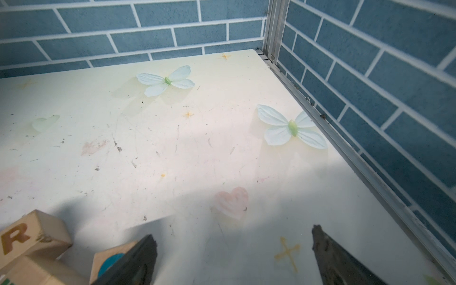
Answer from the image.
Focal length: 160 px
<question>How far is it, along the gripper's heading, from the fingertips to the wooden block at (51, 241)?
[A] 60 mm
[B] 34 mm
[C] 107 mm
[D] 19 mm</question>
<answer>[D]</answer>
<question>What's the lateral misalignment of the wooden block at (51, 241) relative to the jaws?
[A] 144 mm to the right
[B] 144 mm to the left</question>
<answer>[B]</answer>
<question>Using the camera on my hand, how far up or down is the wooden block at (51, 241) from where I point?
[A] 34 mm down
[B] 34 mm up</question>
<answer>[A]</answer>
